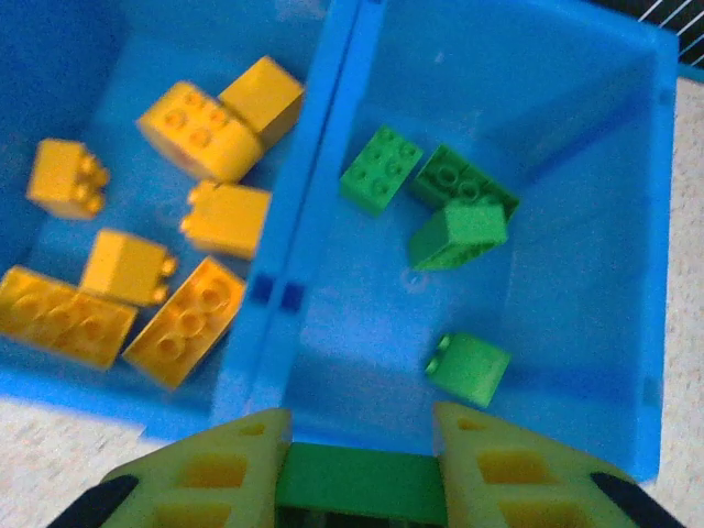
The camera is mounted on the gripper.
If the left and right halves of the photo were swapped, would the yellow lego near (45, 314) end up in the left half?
No
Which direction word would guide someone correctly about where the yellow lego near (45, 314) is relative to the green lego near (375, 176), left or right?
Left
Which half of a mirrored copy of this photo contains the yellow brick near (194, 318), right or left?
Right
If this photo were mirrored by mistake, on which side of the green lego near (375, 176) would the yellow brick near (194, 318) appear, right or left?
Right
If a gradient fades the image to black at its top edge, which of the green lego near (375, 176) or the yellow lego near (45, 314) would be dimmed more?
The green lego
